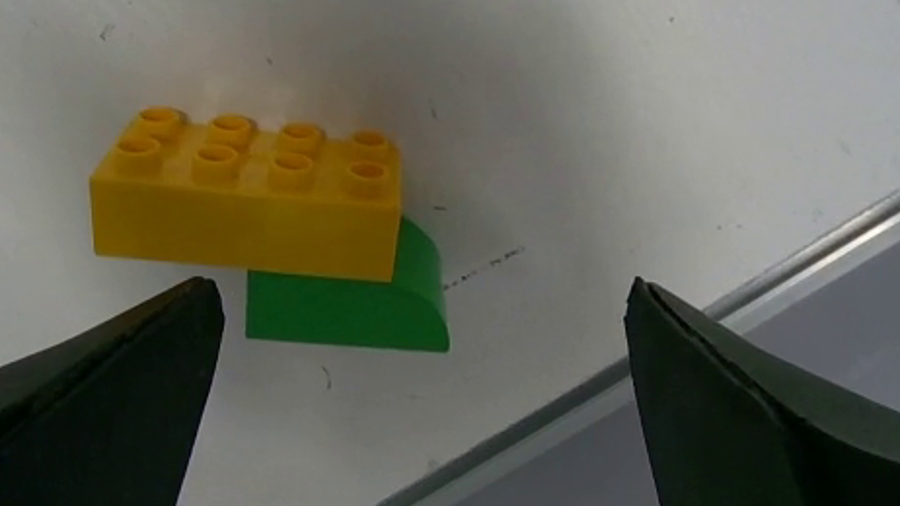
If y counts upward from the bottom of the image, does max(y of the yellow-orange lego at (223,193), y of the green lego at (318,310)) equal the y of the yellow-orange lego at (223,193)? yes
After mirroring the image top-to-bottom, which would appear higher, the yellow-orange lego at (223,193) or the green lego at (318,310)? the green lego
